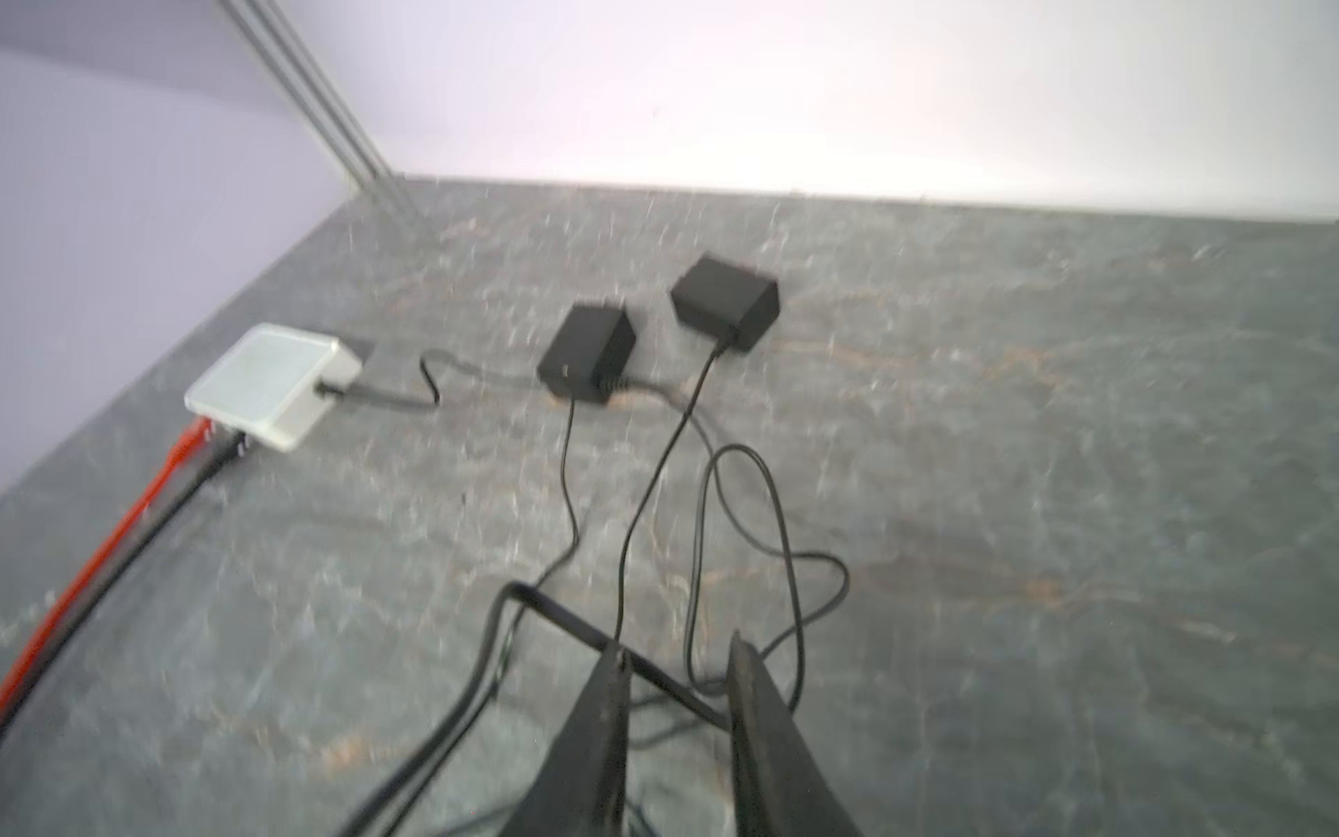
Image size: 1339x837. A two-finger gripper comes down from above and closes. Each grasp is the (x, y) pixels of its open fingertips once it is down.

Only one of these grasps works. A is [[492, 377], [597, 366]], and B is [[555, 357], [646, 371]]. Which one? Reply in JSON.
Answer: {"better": "B", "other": "finger_hits_object"}

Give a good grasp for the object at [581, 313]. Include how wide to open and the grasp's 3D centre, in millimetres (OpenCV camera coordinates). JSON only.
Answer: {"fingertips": [[526, 395], [661, 342]], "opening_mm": 83, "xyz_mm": [-47, -18, 268]}

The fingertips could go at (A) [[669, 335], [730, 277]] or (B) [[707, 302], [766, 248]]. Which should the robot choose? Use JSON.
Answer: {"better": "A", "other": "finger_hits_object"}

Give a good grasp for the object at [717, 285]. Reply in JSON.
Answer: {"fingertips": [[661, 338], [798, 300]]}

